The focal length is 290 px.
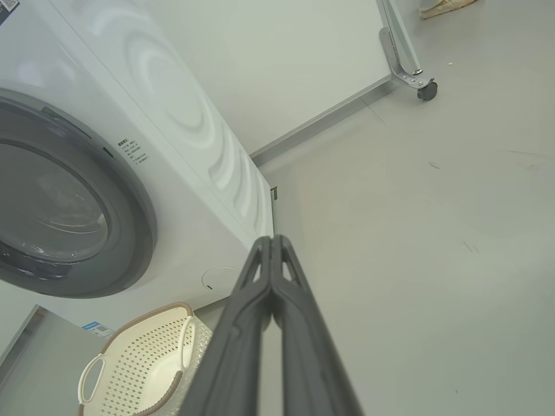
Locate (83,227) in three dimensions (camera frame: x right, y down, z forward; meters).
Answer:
(-0.433, 0.043, 0.629)

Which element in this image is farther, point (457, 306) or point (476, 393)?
point (457, 306)

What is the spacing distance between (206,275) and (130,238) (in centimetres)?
20.3

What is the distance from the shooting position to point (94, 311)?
0.75 m

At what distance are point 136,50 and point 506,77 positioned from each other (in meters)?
1.00

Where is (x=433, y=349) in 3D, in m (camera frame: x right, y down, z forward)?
(0.245, 0.223, 0.448)

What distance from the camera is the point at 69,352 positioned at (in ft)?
3.35

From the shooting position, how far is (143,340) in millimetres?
698

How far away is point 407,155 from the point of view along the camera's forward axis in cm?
81.9

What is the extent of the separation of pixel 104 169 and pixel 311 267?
0.49m

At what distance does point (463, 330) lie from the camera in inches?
17.57

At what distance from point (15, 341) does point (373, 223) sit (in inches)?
63.42

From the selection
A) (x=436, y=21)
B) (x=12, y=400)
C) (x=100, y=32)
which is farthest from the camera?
(x=436, y=21)

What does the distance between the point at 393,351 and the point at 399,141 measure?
63.0 cm

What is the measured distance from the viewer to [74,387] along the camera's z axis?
0.86 m

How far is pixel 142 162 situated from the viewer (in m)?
0.49

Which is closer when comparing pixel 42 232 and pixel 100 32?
pixel 100 32

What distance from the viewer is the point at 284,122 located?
3.771ft

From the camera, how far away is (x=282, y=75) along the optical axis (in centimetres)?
104.5

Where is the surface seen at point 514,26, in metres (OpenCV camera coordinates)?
(0.875, -0.670, 1.017)

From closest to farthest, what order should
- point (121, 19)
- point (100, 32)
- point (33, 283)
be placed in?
point (100, 32), point (121, 19), point (33, 283)

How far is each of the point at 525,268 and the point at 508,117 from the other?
463mm

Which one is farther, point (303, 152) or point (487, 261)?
point (303, 152)
